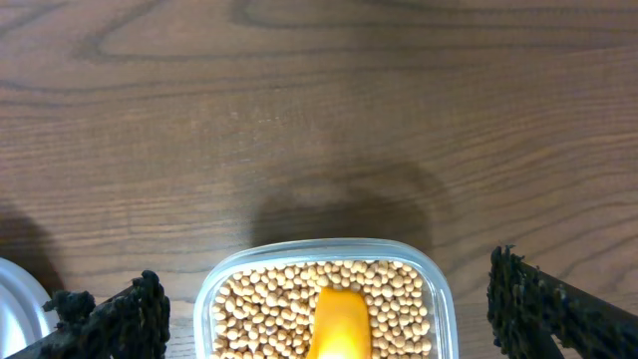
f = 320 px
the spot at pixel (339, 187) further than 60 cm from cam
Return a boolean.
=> false
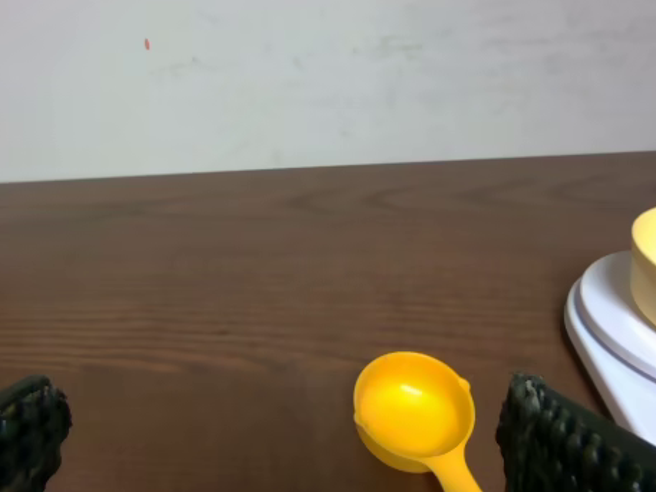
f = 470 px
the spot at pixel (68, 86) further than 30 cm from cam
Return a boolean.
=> true
